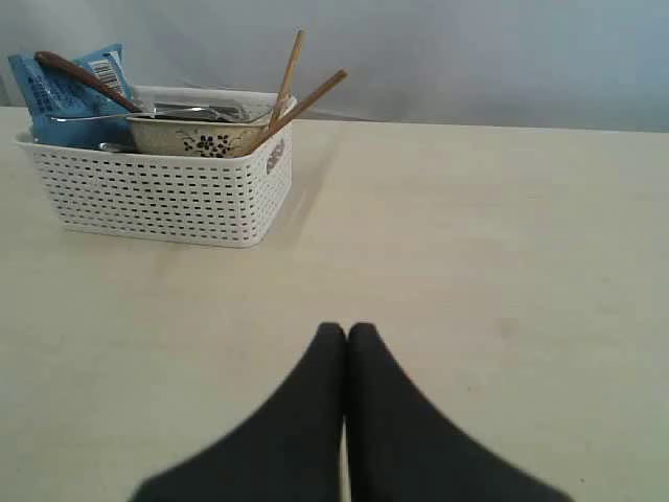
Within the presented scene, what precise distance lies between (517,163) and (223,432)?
41.9 cm

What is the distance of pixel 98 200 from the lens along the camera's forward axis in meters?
0.45

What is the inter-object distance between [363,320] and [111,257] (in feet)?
0.75

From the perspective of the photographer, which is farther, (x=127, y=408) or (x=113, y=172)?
(x=113, y=172)

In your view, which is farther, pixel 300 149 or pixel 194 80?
pixel 194 80

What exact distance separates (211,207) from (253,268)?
0.06 m

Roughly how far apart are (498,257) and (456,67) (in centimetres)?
55.5

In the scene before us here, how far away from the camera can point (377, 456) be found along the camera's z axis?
0.213ft

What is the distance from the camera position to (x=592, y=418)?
301 millimetres

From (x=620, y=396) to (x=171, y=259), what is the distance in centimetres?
34.2

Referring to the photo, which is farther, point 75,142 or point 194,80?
point 194,80

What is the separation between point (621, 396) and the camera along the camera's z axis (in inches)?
12.29

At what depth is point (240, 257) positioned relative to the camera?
0.44 meters

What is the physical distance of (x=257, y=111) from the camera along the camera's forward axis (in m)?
0.52

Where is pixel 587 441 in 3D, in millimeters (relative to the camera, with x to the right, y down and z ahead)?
(141, 118, 289)

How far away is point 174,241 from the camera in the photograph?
1.512ft

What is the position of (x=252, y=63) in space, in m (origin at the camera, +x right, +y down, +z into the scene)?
(-0.148, -0.303, 0.940)

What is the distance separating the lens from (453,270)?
415 mm

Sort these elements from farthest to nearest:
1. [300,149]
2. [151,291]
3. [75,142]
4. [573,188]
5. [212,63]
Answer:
[212,63]
[300,149]
[573,188]
[75,142]
[151,291]

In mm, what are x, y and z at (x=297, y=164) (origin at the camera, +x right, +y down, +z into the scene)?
(-41, -73, 579)

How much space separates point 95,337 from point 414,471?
35.7 cm

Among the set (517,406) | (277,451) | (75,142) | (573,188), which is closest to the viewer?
(277,451)

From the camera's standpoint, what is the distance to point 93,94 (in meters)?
0.47
